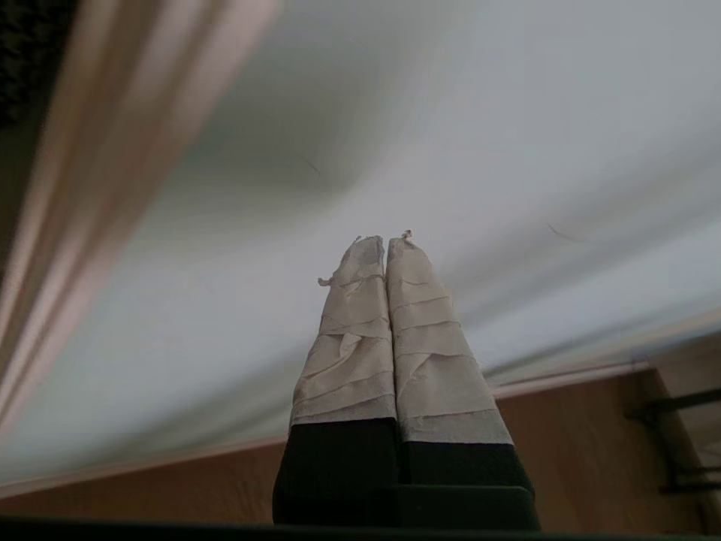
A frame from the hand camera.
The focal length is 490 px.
The spot at (705, 367) or the spot at (199, 514): which one is nearer the camera?
the spot at (199, 514)
The spot at (626, 391) or the spot at (608, 442): which one is nearer the camera?
the spot at (608, 442)
Tell me the distance between the camera and the spot at (607, 441). Use centimeters.
183cm
What is the distance between the camera and the spot at (671, 375) in centimeters?
210cm
